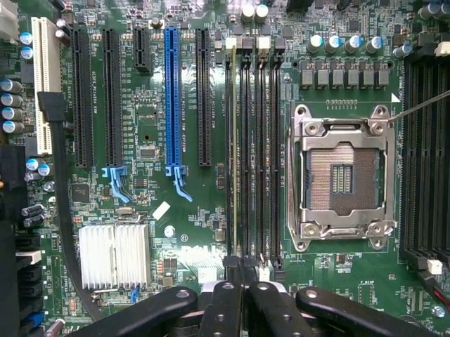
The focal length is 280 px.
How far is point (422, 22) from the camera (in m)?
0.19
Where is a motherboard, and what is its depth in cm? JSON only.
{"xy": [233, 129], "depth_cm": 18.8}
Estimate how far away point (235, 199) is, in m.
0.19
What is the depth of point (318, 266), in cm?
19.8
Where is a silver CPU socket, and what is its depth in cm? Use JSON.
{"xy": [341, 159], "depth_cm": 19.1}
